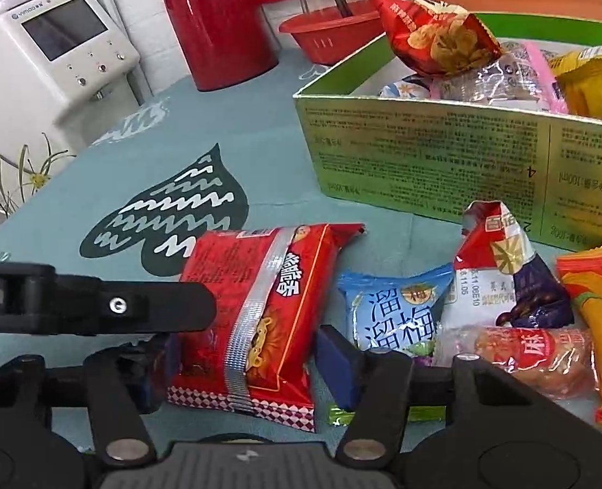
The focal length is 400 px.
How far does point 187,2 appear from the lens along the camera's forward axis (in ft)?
1.578

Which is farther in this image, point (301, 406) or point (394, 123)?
point (394, 123)

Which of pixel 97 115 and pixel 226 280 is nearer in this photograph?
pixel 226 280

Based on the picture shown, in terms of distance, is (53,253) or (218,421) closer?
(218,421)

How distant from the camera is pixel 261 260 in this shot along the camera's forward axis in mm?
180

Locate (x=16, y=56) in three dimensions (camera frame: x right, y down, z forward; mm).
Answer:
(-457, -312, 488)

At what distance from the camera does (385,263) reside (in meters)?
0.198

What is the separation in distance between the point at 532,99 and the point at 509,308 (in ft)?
0.326

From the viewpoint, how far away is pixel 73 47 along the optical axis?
561 mm

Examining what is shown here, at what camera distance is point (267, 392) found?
0.142 meters

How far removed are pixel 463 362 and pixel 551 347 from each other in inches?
2.15

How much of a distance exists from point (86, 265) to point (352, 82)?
232 mm

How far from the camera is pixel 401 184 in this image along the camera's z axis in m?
0.210

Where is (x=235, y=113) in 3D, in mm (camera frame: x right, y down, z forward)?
(-72, -148, 436)

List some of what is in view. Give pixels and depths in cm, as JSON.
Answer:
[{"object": "blue packet", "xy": [393, 311], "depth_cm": 14.5}, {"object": "red flask", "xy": [211, 7], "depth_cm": 48.4}, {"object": "white appliance", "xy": [30, 51], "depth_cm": 49.2}, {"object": "red bag", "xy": [433, 34], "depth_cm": 19.1}]

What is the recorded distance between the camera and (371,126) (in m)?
0.195

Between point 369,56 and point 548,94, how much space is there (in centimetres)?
14.2

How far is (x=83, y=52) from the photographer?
578mm
